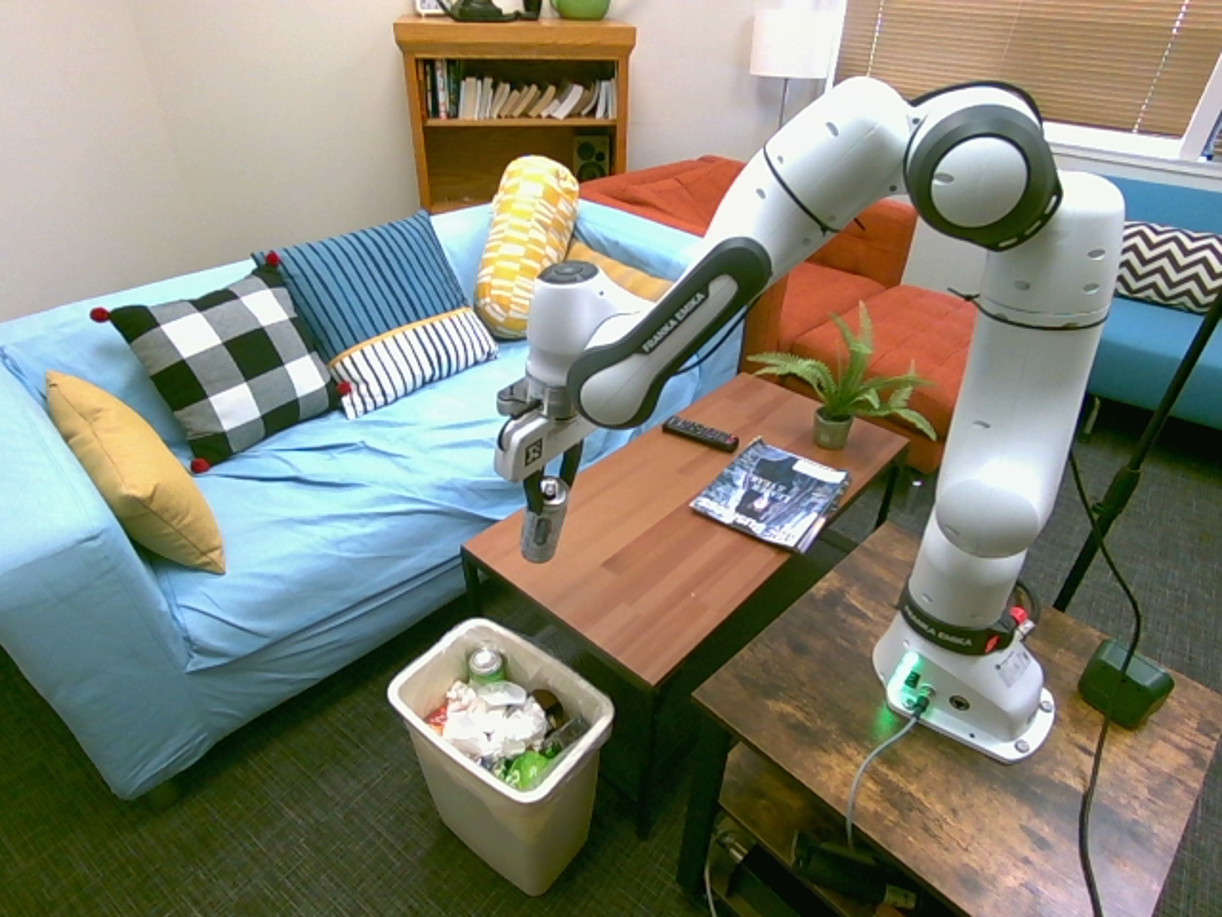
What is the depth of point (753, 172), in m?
0.717
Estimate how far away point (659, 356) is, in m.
0.764
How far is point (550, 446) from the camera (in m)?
0.968
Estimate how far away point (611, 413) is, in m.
0.797
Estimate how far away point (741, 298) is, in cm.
72.5
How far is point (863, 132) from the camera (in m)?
0.652
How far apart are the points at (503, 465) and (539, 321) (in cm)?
18.4
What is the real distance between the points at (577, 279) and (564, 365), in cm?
10.3
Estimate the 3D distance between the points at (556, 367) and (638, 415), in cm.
14.3
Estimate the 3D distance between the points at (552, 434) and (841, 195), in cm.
44.7
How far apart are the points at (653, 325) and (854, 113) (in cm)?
25.4
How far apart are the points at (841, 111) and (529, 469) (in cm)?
52.3
